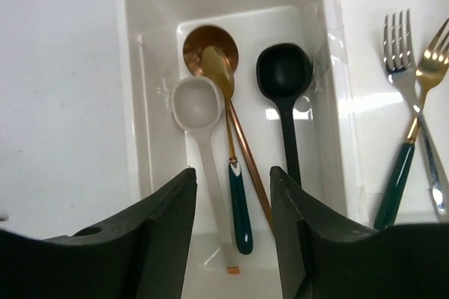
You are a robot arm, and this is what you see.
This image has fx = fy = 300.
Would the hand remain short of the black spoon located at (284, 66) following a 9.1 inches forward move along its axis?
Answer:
Nope.
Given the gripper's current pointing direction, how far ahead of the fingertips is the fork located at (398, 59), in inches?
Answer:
About 5.4 inches.
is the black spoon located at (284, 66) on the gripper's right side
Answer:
Yep.
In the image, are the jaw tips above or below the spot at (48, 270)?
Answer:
The jaw tips appear above the spot at (48, 270) in the image.
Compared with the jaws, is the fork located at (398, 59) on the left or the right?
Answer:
Should be right.
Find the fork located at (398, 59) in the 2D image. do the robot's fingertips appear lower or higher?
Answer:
The robot's fingertips are lower in the 2D image.
